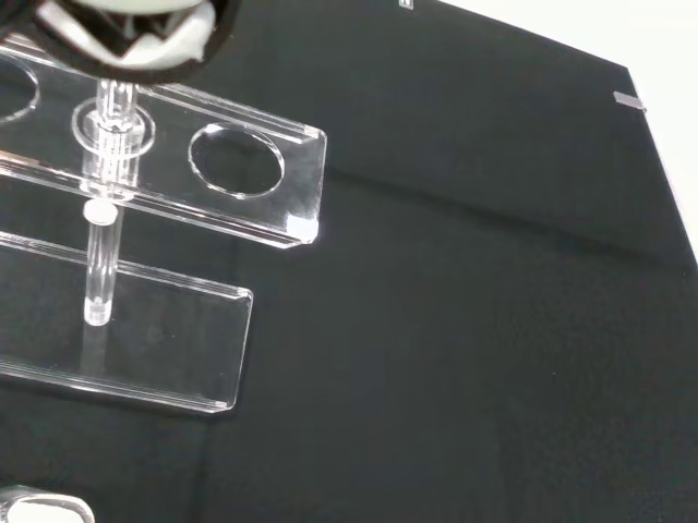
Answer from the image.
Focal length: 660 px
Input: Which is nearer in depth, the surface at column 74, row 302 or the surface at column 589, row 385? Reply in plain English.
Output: The surface at column 74, row 302.
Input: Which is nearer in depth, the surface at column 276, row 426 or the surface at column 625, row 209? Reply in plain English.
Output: The surface at column 276, row 426.
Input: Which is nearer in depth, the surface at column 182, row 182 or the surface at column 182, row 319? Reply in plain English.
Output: The surface at column 182, row 182.
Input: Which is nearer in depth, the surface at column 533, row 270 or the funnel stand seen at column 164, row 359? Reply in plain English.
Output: The funnel stand seen at column 164, row 359.
